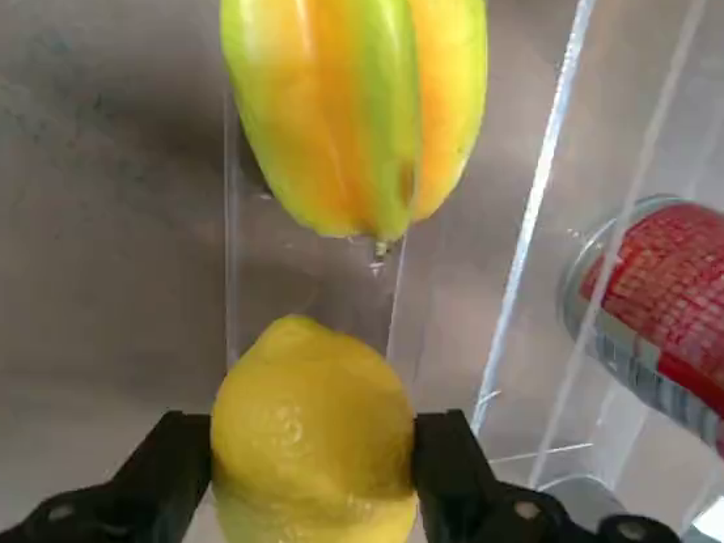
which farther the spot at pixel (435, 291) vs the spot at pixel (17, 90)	The spot at pixel (435, 291).
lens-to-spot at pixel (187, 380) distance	213 millimeters.
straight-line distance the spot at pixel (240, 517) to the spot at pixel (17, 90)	140 millimeters.
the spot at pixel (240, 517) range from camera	121 millimeters.
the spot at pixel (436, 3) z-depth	122 millimeters.
